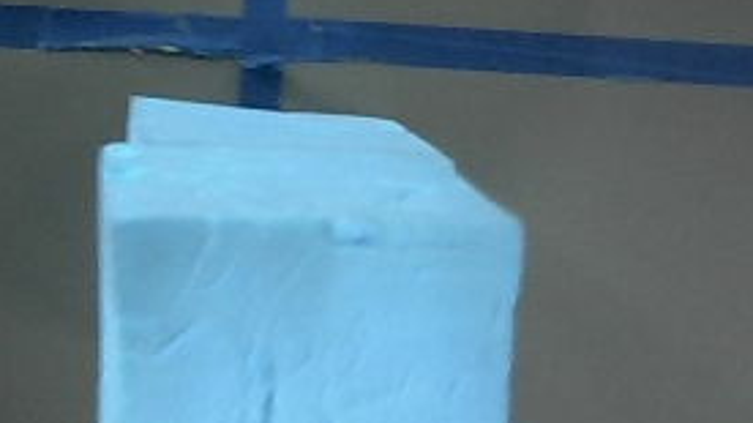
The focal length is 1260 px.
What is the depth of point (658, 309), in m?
0.303
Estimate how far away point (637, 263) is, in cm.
30.2
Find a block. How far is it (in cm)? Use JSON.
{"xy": [309, 285], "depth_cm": 17.3}
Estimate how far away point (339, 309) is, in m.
0.173
